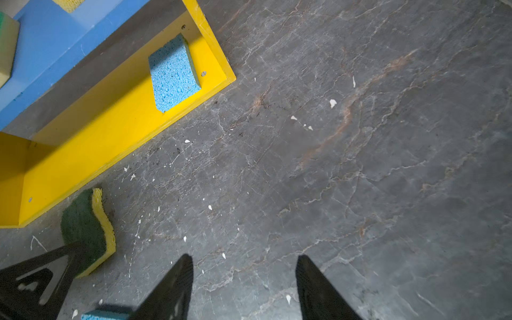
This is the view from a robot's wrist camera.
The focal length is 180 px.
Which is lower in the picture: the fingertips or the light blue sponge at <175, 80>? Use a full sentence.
The fingertips are lower in the picture.

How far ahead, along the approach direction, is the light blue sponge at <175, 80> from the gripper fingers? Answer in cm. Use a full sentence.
The approach-axis offset between the TCP and the light blue sponge at <175, 80> is 24.3 centimeters.

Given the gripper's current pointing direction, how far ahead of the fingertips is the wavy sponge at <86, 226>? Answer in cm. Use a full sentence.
The along-axis distance from the fingertips to the wavy sponge at <86, 226> works out to 13.4 centimeters.

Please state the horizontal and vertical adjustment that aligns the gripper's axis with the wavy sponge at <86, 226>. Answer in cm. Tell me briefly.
Shift 24.2 centimeters left and 11.4 centimeters down.

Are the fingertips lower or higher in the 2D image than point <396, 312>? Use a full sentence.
In the 2D image, the fingertips appear higher than point <396, 312>.

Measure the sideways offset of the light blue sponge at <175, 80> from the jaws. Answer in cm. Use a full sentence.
The lateral offset of the light blue sponge at <175, 80> from the gripper fingertips is 11.6 centimeters left.

